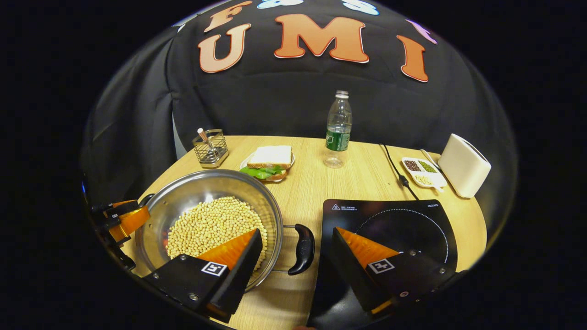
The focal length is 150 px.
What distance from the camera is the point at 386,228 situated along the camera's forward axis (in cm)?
17.4

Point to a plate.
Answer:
(292, 162)

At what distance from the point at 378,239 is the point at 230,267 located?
194 millimetres

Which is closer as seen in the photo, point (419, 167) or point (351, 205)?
point (351, 205)

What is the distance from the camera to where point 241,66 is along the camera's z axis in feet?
1.393

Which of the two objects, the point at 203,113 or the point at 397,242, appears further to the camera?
the point at 203,113

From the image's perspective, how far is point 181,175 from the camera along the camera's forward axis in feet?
1.192

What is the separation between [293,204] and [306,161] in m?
0.175

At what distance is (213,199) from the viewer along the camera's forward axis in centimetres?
25.9

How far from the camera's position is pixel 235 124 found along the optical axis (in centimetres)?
61.7

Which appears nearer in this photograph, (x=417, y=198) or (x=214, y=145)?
(x=417, y=198)

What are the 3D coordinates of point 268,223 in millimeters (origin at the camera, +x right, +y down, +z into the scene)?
(-38, 94, 203)

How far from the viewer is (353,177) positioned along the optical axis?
36.3 centimetres

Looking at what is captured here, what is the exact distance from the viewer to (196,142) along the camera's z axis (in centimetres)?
34.7

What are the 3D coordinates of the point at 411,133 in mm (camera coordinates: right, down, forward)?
(533, -178, 486)

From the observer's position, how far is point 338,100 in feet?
0.970

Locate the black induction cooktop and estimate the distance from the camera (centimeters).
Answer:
(403, 220), 18.0 centimeters

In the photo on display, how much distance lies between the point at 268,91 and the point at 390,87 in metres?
0.487

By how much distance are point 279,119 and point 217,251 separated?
1.885 ft
